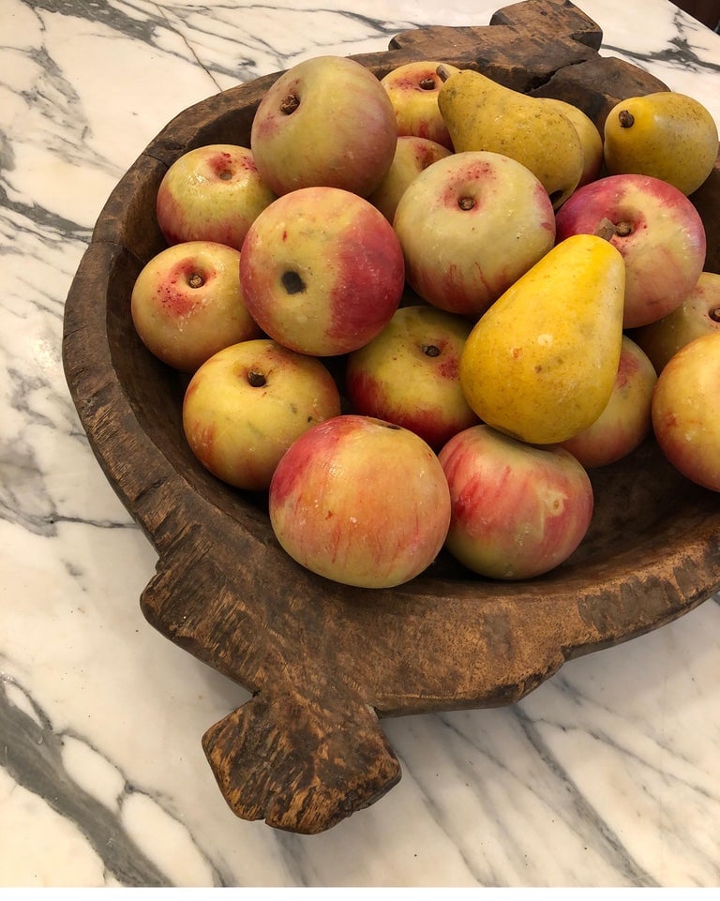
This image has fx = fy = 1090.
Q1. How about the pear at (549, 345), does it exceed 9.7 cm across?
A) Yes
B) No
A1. B) No

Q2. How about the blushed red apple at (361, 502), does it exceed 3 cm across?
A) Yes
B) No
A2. A) Yes

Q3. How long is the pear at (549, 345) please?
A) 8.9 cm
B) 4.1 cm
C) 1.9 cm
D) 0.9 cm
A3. A) 8.9 cm

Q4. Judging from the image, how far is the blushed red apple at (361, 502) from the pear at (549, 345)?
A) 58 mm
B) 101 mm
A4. B) 101 mm

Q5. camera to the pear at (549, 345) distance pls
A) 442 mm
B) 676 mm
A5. A) 442 mm

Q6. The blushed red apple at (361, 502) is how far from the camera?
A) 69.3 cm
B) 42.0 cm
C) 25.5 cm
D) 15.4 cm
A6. B) 42.0 cm

